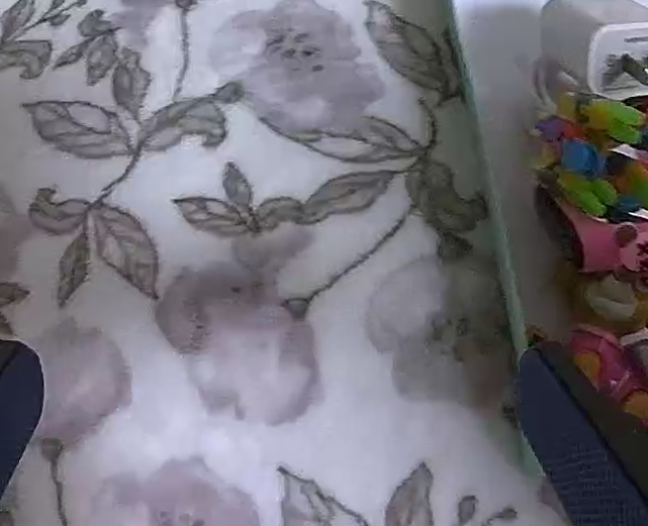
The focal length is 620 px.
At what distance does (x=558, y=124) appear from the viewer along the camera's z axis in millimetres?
182

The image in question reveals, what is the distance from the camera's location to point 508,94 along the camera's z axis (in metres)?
0.24

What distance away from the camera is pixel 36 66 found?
0.25 meters

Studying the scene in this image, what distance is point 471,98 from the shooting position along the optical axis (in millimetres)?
215

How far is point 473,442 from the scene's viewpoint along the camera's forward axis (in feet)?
0.66

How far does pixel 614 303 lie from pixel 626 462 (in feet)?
0.38

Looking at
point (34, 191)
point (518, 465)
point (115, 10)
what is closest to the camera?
point (518, 465)

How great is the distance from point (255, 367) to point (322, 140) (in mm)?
91

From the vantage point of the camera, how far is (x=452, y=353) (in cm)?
21.0

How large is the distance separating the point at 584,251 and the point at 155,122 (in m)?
0.17

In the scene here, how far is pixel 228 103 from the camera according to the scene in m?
0.24

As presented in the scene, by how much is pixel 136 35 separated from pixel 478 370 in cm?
20.0

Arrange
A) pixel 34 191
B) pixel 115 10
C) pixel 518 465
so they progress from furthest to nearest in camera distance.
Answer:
pixel 115 10 → pixel 34 191 → pixel 518 465

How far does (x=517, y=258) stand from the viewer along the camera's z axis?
219 millimetres

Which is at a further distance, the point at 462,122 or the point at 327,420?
the point at 462,122

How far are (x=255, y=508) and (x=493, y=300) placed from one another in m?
0.11

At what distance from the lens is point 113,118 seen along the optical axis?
240 millimetres

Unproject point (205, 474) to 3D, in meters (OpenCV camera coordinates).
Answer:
(-0.038, 0.071, 0.196)

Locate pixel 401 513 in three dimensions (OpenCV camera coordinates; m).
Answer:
(0.026, 0.083, 0.193)

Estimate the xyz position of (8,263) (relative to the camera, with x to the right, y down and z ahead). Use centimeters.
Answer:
(-12.1, 0.3, 21.9)

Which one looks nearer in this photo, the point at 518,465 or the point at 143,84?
the point at 518,465

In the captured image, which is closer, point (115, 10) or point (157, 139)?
point (157, 139)

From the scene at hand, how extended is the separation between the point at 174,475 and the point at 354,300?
0.283ft
